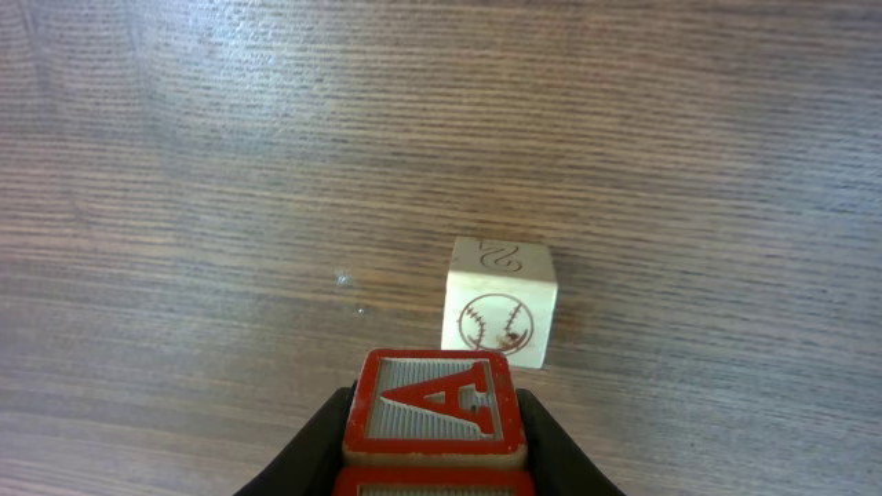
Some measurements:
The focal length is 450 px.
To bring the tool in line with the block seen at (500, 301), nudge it right.
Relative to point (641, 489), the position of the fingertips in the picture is higher.
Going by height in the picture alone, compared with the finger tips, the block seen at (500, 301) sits higher.
